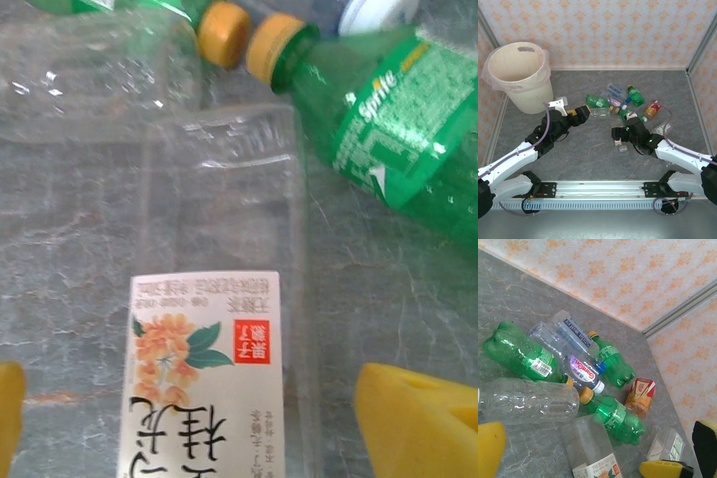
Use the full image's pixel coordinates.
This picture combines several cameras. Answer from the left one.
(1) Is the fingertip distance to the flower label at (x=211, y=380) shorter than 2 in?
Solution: Yes.
